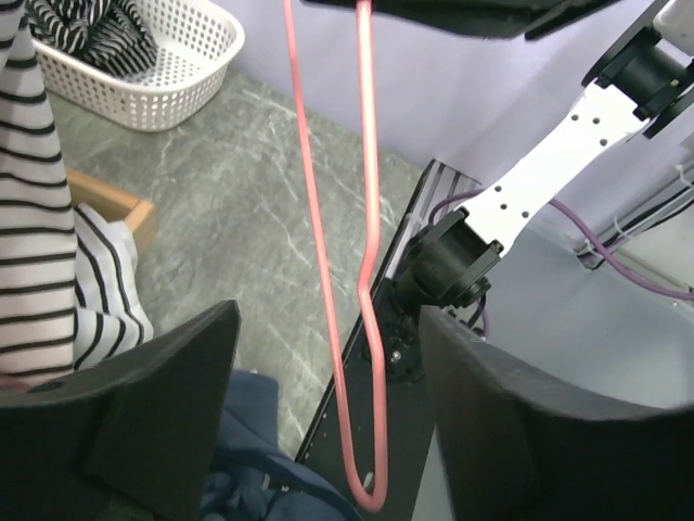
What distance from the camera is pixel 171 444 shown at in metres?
0.093

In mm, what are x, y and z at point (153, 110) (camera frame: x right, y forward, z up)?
(-232, 508, 185)

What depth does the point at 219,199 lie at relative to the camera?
1.735 ft

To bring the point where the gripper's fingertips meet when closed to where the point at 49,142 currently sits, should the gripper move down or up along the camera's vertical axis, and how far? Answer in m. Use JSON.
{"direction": "up", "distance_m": 0.085}

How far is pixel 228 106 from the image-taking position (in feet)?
2.058

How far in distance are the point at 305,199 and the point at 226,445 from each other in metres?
0.332

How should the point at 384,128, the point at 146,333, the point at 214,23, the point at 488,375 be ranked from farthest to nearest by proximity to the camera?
the point at 384,128, the point at 214,23, the point at 146,333, the point at 488,375

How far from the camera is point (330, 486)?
35.4 cm

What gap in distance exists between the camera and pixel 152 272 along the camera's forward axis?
1.472 feet

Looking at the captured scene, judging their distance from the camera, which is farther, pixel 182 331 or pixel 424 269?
pixel 424 269

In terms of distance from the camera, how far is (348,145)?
666mm

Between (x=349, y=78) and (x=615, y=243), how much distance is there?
1.581ft

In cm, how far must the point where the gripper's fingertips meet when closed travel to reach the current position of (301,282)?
35.4

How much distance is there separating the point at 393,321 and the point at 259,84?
1.463 ft

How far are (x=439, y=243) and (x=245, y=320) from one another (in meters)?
0.217

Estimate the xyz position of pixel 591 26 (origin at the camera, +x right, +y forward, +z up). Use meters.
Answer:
(0.296, 0.506, 0.285)

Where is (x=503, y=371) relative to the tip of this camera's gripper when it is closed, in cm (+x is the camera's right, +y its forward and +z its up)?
(3.8, -6.2, -0.5)

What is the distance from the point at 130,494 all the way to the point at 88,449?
0.063 ft

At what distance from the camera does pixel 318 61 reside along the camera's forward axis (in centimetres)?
65.3

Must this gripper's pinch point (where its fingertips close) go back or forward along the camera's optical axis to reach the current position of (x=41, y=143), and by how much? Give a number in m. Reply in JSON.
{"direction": "forward", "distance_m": 0.082}

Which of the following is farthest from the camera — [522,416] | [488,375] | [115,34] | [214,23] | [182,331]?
[214,23]

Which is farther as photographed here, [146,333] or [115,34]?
[115,34]

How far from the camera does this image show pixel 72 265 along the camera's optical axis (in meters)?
0.284

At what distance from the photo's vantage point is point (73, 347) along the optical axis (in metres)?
0.316

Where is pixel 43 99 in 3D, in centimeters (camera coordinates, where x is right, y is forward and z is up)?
(-15.7, 21.9, 8.5)

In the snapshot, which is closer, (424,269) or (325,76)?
(424,269)

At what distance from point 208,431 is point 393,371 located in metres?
0.363
